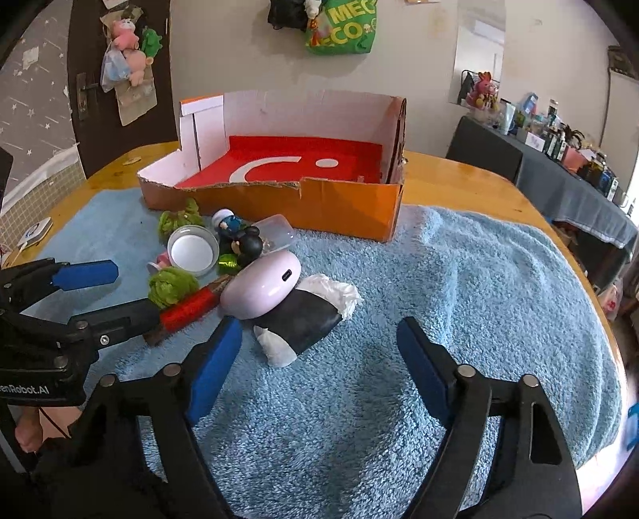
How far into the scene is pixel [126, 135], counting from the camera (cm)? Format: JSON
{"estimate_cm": 98.7}
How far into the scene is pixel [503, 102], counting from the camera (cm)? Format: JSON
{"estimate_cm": 81.4}
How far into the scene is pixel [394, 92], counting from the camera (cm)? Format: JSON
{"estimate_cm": 106.4}
